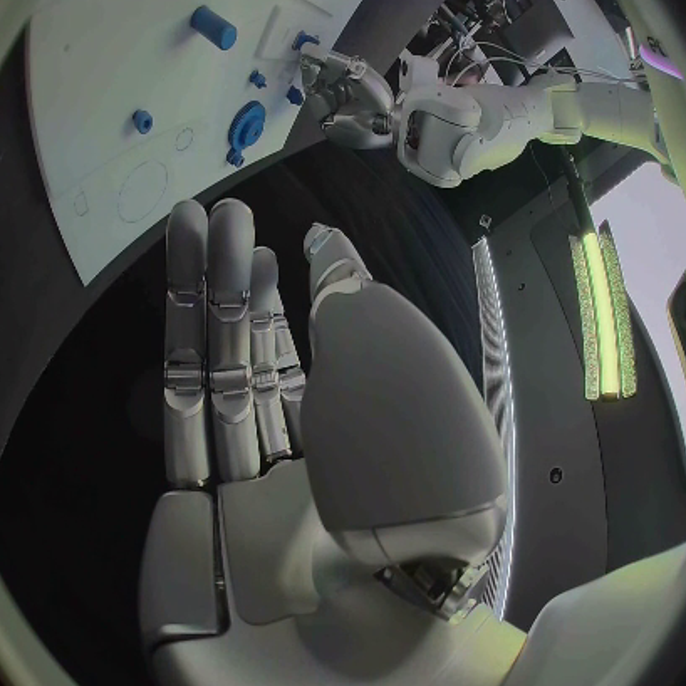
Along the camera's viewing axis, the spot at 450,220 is 2474 mm out.
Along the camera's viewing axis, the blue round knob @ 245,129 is 224 mm out.
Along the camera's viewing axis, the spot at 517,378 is 1382 mm out.
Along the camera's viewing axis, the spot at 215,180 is 264 mm out.
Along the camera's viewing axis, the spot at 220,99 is 164 mm out.
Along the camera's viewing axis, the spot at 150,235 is 215 mm out.
